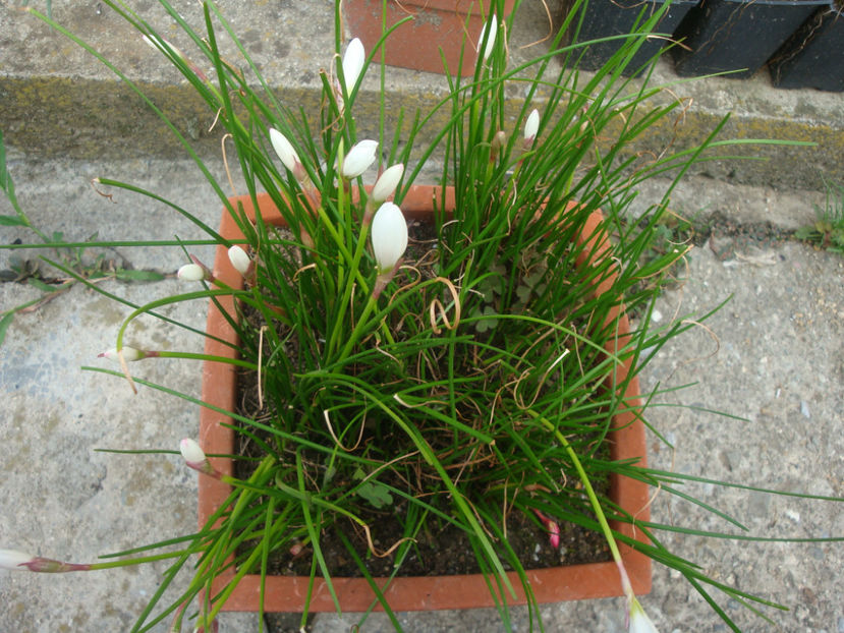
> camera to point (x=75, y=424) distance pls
approx. 72.2 cm
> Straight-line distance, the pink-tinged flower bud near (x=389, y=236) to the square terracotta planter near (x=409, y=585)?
approx. 25.5 cm
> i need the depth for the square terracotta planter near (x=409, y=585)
approx. 52.4 cm
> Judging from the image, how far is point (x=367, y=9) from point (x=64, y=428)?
approx. 44.9 cm
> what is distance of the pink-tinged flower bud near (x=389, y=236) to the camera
approx. 37.8 cm
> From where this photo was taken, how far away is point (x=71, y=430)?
approx. 72.0 cm
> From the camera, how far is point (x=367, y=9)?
approx. 69.6 cm
